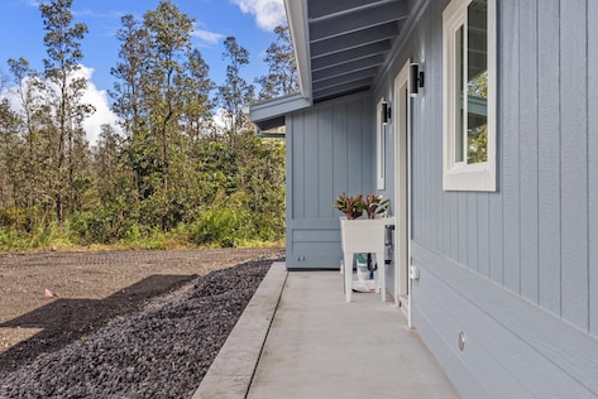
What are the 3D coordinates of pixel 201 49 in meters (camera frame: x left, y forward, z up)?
(2.72, 16.03, 4.18)

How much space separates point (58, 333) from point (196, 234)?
7.83m

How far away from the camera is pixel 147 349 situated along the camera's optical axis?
13.1ft

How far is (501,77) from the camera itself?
2.38 metres

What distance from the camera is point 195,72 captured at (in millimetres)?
15266

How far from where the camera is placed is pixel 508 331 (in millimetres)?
2237

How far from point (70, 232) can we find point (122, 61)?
16.6ft

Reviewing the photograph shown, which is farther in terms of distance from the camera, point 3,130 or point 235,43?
point 235,43

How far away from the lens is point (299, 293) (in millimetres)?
5988

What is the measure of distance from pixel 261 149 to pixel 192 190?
2.16 meters

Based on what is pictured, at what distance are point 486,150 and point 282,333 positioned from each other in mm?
2212

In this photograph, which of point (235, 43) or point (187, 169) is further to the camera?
point (235, 43)

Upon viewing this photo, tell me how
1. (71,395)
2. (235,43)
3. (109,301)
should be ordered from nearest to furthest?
(71,395) < (109,301) < (235,43)

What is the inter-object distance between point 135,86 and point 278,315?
39.6ft

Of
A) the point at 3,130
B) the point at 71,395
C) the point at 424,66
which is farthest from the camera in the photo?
the point at 3,130

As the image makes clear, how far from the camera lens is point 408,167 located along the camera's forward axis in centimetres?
489

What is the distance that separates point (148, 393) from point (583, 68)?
261 cm

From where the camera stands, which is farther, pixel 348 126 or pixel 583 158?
pixel 348 126

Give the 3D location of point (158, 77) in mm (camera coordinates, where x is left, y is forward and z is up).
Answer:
(3581, 14623, 3110)

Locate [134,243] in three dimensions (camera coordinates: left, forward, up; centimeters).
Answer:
(387, 1345, -103)

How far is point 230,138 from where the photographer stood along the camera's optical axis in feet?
52.2

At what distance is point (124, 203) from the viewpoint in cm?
1407

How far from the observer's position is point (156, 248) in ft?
43.3
